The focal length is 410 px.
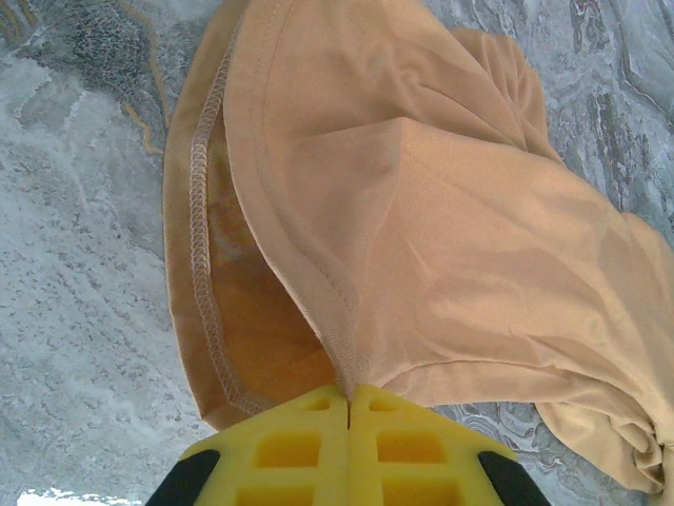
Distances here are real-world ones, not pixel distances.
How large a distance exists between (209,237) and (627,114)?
355 mm

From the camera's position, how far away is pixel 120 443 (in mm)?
156

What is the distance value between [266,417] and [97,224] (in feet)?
0.38

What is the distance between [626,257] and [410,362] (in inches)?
7.07

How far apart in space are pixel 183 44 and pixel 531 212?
7.41 inches

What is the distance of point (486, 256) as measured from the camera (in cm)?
21.8

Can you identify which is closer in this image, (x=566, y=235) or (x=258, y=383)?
(x=258, y=383)

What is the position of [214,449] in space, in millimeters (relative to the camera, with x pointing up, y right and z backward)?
(-30, -20, -64)

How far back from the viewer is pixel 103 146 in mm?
150

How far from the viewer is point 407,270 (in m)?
0.20

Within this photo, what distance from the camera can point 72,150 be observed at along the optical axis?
0.14m

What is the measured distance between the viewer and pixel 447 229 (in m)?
0.20

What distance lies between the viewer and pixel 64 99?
143 mm

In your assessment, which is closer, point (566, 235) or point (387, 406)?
point (387, 406)

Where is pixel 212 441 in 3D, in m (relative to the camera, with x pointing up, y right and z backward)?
(-0.030, -0.021, -0.066)

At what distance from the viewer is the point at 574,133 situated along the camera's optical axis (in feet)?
0.99

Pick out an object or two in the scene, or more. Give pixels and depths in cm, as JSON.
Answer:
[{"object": "t-shirt", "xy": [421, 212], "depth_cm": 19.6}]
